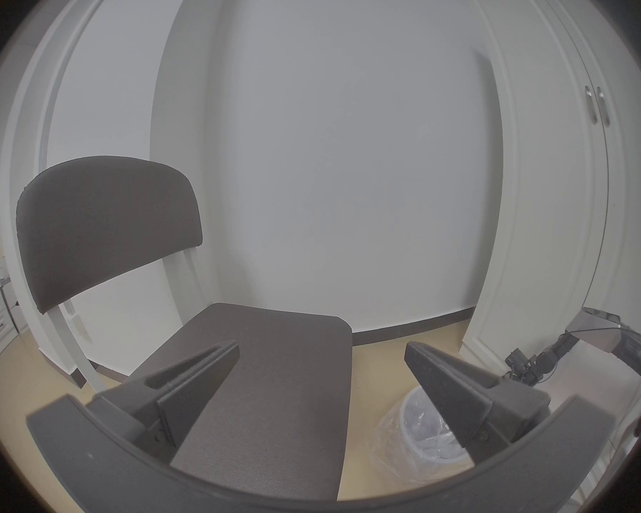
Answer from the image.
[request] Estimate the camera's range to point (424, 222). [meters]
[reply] About 0.70 meters.
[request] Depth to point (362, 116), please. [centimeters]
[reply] About 54 centimeters.
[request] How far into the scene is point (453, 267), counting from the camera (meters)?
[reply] About 0.80 meters.
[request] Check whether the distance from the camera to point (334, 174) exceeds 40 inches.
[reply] No.
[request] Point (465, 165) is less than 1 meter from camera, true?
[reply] Yes.
